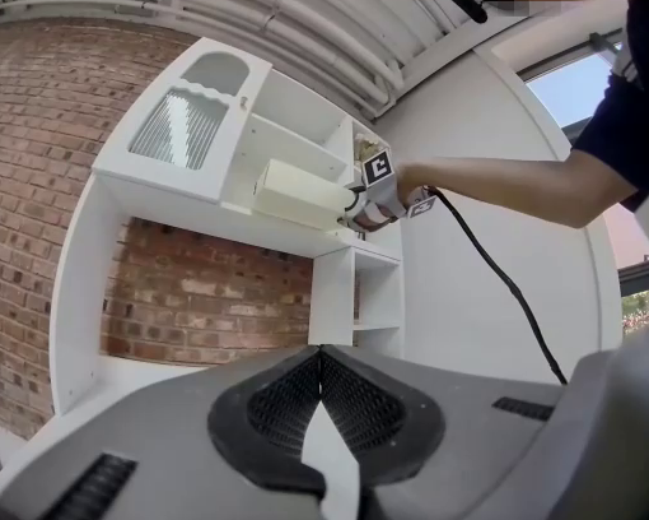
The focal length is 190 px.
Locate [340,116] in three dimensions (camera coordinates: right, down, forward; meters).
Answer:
(0.079, -0.678, 0.772)

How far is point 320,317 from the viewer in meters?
0.697

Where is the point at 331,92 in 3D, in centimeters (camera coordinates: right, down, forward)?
(6.2, -133.1, 121.5)

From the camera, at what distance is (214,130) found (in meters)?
0.392

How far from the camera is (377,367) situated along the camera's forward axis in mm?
80

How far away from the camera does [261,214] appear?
0.451 metres

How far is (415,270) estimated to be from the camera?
105.8cm

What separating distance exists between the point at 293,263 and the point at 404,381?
79.1 centimetres

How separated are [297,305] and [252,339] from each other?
232 millimetres

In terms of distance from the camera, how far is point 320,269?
0.753m

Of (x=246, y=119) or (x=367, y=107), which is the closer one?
(x=246, y=119)

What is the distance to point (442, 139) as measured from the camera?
1005 mm

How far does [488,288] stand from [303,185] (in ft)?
3.036

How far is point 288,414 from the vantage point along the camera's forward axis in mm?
72

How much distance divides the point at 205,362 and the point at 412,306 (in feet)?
3.358

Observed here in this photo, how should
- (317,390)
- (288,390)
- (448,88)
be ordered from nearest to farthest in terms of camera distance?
(288,390), (317,390), (448,88)

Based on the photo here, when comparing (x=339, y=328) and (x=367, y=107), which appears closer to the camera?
(x=339, y=328)

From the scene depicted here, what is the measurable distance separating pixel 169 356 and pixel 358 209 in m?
0.727

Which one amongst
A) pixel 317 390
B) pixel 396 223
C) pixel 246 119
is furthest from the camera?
pixel 396 223

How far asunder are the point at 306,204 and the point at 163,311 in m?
0.590

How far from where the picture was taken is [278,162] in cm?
32.3

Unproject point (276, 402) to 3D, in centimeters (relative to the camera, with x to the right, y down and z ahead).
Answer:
(-1.8, 5.6, 6.6)

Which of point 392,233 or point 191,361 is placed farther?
point 392,233
